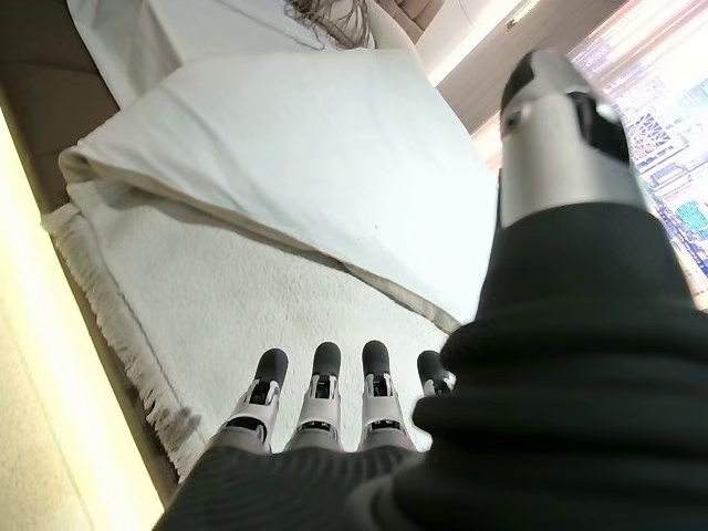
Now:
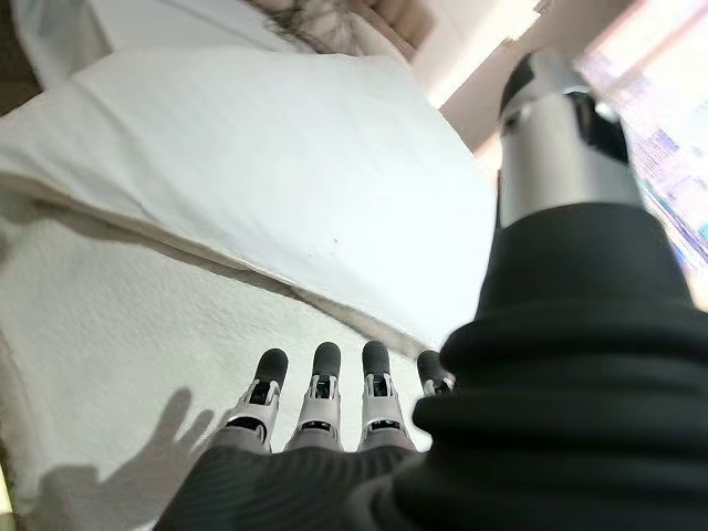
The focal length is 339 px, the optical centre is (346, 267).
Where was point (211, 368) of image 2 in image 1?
[288, 325]
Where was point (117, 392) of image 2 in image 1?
[224, 340]
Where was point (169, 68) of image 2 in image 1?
[233, 73]
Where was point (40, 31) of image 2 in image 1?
[94, 23]
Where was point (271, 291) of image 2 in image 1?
[328, 266]
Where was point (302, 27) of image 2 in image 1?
[319, 12]
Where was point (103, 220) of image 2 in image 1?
[195, 207]
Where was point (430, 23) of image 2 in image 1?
[436, 3]
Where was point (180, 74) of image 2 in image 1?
[242, 79]
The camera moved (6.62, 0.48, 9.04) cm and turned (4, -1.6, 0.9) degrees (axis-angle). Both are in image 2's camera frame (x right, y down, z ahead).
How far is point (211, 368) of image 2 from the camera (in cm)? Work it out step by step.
Match in image 1: (288, 325)
Lens distortion: small
Corrected for the turn = (288, 325) rotated by (-4, 1.6, -0.9) degrees = (298, 350)
Shift in x = 298 - 211 = 87 px
Pixels from centre = 298 - 346 = -48 px
Depth = (focal length * move right - pixels from centre * move ahead) / shift = (339 * 6.62 - (-48) * 9.04) / 87 = (2244.18 - (-433.92)) / 87 = 2678.1 / 87 = 30.8 cm
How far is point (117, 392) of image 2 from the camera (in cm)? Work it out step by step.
Match in image 1: (224, 340)
Lens distortion: small
Corrected for the turn = (224, 340) rotated by (-4, 1.6, -0.9) degrees = (234, 366)
Shift in x = 234 - 117 = 117 px
Pixels from centre = 234 - 346 = -112 px
Depth = (focal length * move right - pixels from centre * move ahead) / shift = (339 * 6.62 - (-112) * 9.04) / 117 = (2244.18 - (-1012.48)) / 117 = 3256.66 / 117 = 27.8 cm
